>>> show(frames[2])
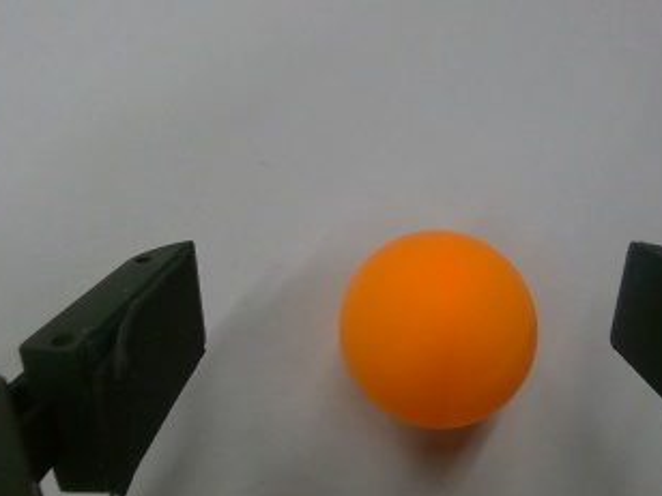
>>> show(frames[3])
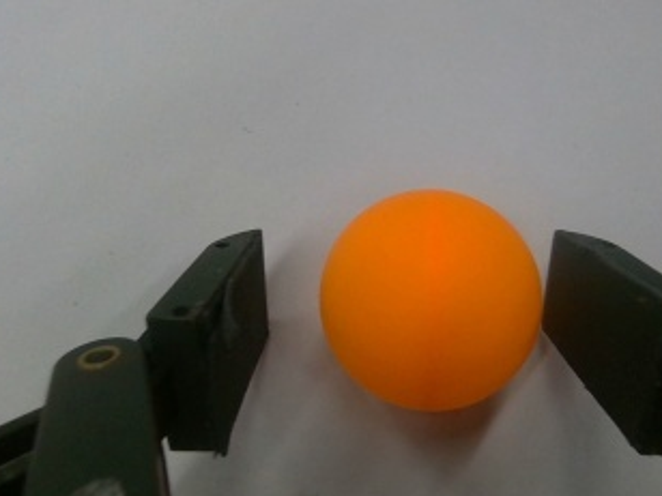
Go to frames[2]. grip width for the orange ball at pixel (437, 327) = 37 mm.
